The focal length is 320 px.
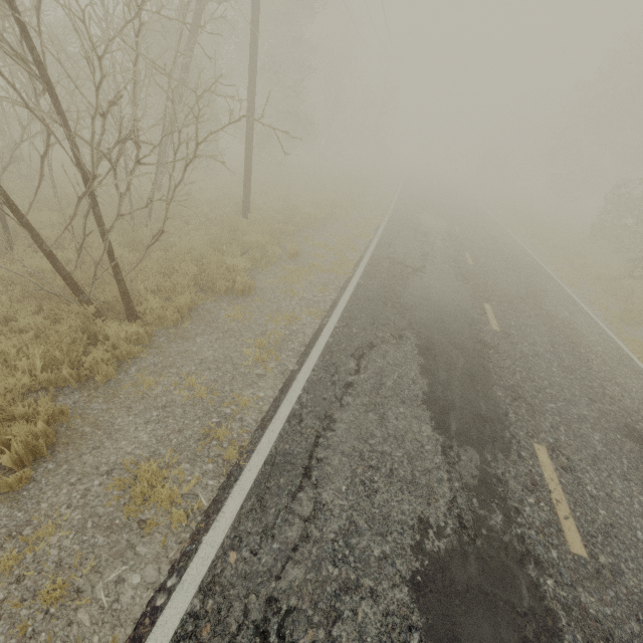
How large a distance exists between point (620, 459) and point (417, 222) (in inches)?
540

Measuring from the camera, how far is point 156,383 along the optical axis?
4.74 metres

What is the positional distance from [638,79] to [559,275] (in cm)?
3306

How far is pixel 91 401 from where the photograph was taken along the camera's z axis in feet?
14.0

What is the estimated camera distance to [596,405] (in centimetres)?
584

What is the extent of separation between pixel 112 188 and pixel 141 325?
32.1ft

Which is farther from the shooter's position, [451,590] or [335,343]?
[335,343]

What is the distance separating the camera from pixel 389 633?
264cm

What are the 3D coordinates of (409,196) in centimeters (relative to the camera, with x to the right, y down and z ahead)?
(655, -932, 2395)

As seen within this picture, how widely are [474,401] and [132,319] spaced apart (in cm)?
607

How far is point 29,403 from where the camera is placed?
12.8 feet

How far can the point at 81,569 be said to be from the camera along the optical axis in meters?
2.82

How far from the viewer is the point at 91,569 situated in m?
2.83

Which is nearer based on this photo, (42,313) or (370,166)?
(42,313)

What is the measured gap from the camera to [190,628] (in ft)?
8.24

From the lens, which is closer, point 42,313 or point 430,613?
point 430,613

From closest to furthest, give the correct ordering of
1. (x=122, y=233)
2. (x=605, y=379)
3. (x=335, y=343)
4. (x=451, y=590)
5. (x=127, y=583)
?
(x=127, y=583)
(x=451, y=590)
(x=335, y=343)
(x=605, y=379)
(x=122, y=233)

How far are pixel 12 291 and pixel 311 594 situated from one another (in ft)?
22.2

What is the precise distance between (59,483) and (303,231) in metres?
10.6

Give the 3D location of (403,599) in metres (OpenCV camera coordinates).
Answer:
(0.73, 2.47, 2.86)

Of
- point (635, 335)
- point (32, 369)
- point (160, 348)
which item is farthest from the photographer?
point (635, 335)

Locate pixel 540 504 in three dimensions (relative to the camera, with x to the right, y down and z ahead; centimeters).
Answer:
(263, 221, 388)
